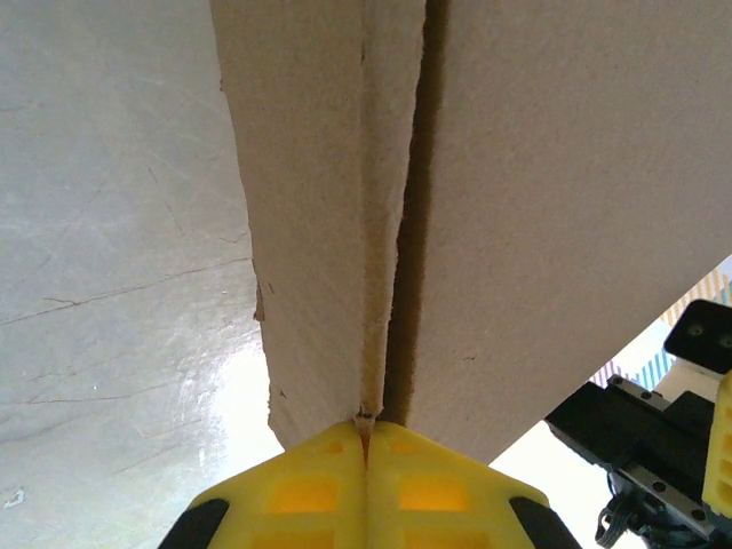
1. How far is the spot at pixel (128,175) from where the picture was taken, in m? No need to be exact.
About 0.11 m.
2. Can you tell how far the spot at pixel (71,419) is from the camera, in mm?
Somewhere near 149 mm.
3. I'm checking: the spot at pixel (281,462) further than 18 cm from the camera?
No.
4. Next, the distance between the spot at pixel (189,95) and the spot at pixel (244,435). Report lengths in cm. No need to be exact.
About 18 cm, straight-line.
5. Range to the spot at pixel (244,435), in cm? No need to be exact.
Close to 23 cm.
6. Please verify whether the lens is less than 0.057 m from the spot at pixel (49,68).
No.
